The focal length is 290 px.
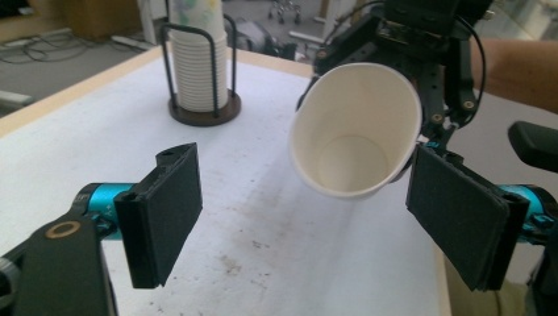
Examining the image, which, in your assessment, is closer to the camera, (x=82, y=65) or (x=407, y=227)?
(x=407, y=227)

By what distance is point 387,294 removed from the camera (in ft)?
0.787

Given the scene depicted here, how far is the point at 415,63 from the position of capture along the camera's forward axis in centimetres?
20.2

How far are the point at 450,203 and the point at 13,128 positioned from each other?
0.477 metres

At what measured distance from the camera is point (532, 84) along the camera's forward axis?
300 mm

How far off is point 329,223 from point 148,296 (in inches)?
6.86

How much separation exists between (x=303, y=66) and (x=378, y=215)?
39.9cm

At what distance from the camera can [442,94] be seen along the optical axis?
0.188m

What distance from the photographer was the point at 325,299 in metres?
0.232

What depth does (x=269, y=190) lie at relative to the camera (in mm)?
319

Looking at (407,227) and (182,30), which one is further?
(182,30)

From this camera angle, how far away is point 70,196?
0.286m

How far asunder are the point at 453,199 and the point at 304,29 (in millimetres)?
3313

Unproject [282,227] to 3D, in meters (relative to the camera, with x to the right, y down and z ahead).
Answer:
(0.003, 0.068, 0.282)

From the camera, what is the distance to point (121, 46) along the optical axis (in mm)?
2265

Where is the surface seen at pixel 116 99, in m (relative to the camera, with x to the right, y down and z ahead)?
(-0.248, -0.089, 0.433)

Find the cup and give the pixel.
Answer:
(355,132)

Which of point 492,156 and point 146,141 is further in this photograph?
point 492,156
